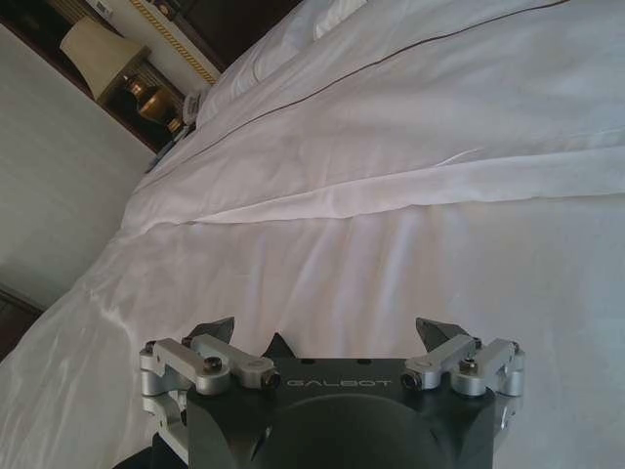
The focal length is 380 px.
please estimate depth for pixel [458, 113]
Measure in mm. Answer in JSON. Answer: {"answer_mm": 295}
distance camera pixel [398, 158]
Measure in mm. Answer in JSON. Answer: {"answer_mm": 319}
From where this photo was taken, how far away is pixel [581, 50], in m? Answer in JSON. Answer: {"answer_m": 0.255}
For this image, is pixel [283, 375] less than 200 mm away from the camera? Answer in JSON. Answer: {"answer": true}
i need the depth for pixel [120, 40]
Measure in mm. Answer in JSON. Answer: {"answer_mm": 2003}
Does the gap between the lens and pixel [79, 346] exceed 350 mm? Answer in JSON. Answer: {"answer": true}
